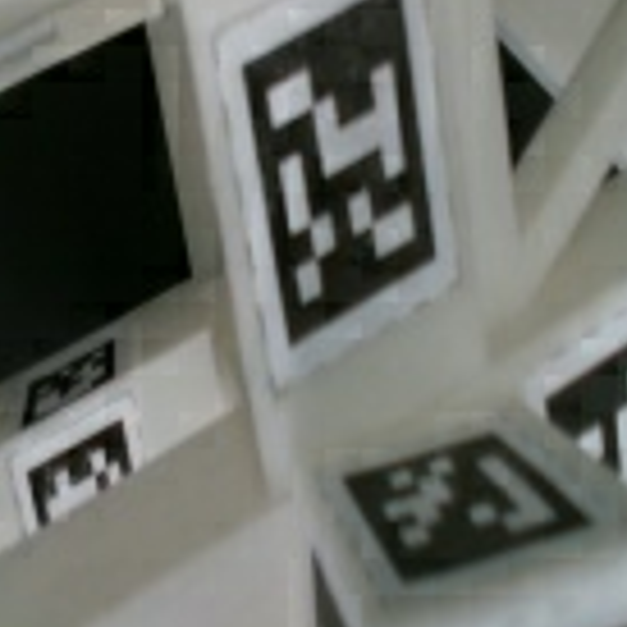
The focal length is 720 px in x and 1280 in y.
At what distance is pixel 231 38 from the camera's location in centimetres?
8.7

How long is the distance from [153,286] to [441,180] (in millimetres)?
112

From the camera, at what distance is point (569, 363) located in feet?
0.329

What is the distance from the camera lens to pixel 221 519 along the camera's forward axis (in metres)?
0.088

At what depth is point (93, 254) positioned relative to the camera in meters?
0.189

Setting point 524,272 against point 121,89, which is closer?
point 524,272

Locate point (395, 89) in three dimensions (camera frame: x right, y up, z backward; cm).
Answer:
(1.0, 1.6, -9.3)

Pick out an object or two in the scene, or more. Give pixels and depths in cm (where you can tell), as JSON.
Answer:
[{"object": "tilted tagged plate", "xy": [350, 162], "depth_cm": 9.2}, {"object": "tagged block", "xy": [487, 620]}]

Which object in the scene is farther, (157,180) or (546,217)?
(157,180)

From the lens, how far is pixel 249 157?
0.089 m

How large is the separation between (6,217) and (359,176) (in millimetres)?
129

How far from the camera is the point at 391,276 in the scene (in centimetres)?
9.5

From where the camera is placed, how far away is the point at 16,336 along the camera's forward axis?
0.193m

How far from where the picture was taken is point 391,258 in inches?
3.73

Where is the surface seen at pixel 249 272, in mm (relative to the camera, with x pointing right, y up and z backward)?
(-8, 3, -91)

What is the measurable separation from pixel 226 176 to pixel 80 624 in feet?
0.121

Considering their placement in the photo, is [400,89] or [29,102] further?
[29,102]

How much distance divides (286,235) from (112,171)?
10.8 cm
